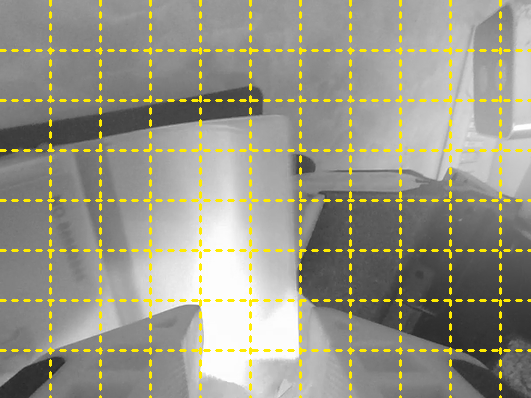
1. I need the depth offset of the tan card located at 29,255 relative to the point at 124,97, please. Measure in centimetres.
-2.3 centimetres
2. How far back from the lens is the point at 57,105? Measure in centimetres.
8.9 centimetres
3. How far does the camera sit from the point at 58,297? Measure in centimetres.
8.6 centimetres
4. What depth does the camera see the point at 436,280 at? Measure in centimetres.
11.4 centimetres
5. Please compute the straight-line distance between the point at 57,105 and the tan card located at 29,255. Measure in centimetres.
3.9 centimetres
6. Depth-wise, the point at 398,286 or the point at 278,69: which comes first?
the point at 398,286
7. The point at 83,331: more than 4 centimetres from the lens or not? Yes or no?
yes
